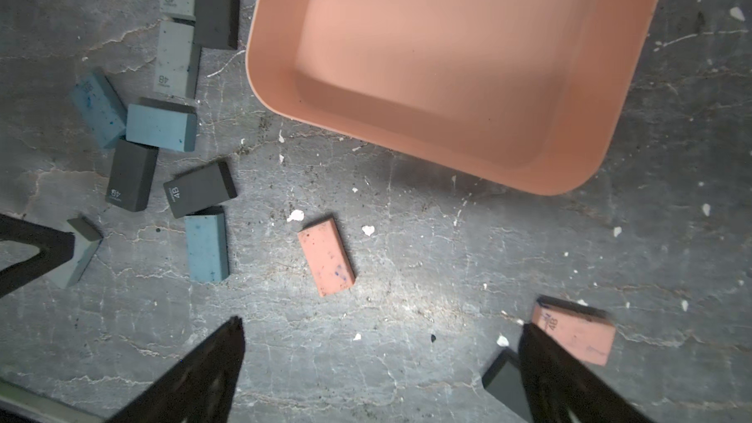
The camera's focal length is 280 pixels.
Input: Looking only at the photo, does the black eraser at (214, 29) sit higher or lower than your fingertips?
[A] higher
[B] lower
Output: A
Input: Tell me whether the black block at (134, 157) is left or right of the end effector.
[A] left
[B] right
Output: A
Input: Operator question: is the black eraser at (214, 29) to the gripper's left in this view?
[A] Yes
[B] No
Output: A
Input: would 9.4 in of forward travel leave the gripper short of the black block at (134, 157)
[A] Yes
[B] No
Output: B
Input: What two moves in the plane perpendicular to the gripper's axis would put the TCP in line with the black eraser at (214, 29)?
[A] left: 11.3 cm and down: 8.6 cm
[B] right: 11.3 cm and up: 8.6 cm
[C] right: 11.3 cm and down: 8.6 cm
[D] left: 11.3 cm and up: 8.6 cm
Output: D
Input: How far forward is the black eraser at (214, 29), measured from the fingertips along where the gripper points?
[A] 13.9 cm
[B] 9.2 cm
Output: A
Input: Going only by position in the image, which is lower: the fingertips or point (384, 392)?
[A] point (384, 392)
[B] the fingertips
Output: A
